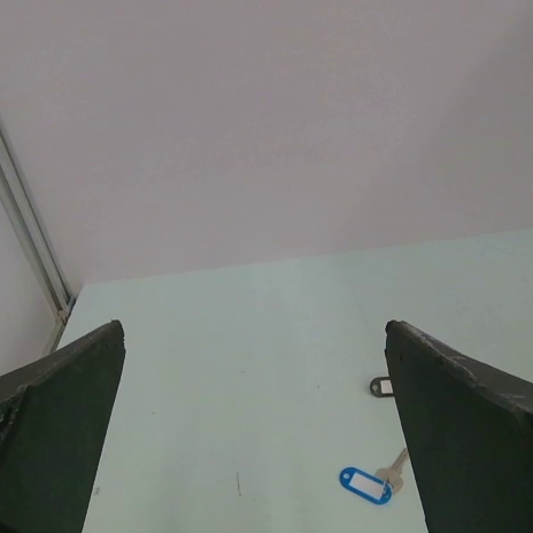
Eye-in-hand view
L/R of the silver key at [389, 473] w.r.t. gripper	right
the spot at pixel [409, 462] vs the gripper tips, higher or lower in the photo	lower
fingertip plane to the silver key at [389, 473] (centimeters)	4.3
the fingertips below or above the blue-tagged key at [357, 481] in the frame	above
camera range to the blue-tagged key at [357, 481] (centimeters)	41.2
